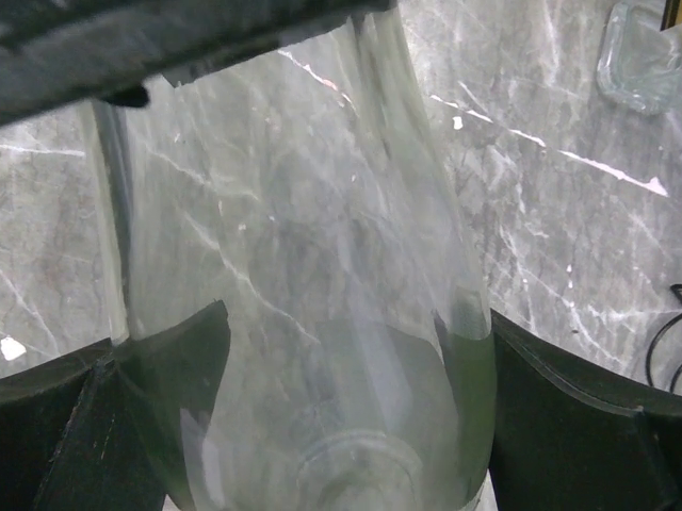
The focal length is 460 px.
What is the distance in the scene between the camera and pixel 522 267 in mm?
283

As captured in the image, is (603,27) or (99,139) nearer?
(99,139)

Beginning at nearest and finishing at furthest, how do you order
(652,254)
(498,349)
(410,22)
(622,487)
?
(622,487) < (498,349) < (410,22) < (652,254)

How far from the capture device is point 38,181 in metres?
0.20

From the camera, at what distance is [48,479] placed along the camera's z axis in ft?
0.24

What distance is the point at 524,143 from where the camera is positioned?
0.902ft

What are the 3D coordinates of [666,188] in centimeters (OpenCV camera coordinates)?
(22.8, -4.7, 31.7)

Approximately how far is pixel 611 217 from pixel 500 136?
10.3cm

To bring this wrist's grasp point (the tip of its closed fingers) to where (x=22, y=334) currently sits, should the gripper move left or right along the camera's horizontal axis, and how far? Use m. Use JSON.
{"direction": "left", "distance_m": 0.135}

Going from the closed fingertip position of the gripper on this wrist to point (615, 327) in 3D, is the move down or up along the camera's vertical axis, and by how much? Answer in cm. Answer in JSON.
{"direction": "down", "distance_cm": 3.2}

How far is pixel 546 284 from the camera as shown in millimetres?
290

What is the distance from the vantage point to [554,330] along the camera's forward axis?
0.30 metres

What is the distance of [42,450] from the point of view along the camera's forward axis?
0.241 feet

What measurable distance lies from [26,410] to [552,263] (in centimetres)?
28.6

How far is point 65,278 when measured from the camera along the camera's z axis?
0.671 feet

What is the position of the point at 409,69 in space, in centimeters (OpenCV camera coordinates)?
(3.7, -10.0, 24.7)

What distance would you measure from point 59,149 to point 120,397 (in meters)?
0.15

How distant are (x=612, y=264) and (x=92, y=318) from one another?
0.31 meters

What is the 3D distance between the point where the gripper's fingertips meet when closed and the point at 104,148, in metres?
0.13

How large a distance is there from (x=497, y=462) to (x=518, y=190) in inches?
7.87

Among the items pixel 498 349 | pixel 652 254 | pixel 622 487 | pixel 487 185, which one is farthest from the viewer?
pixel 652 254

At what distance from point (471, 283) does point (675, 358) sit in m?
0.19

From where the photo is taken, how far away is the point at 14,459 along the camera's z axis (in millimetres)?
68

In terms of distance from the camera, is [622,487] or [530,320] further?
[530,320]

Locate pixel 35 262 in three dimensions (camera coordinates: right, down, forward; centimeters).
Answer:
(-13.2, 0.3, 20.0)

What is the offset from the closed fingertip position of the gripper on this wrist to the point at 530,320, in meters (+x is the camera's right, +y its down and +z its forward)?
(0.122, 0.023, 0.139)

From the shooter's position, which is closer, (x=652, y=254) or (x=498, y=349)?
(x=498, y=349)
